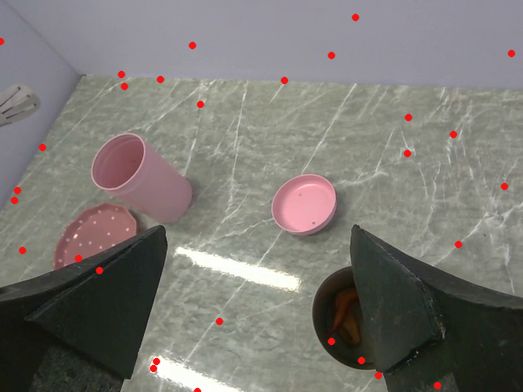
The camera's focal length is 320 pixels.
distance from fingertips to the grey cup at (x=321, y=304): 257 mm
